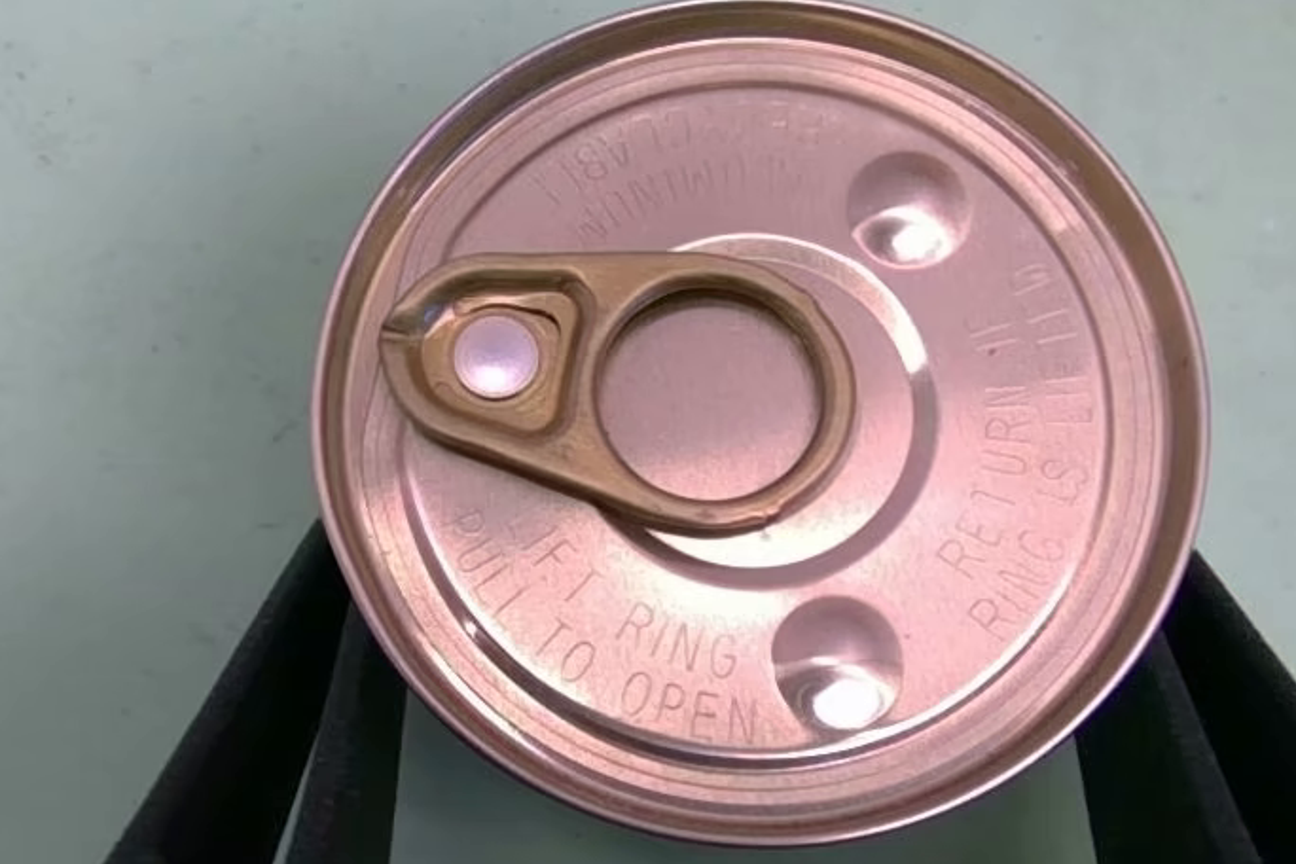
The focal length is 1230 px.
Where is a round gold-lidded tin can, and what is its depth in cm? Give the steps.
Location: (762, 385)
Opposite edges: (315, 421), (1206, 421)
Size in pixels = 1206 − 315 = 891 px
Actual size ≈ 7.1 cm
Depth = focal length × actual size / size in pixels = 1230 × 7.1 / 891 = 9.8 cm
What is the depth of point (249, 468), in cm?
13.0
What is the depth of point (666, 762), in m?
0.093
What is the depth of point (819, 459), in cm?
9.5
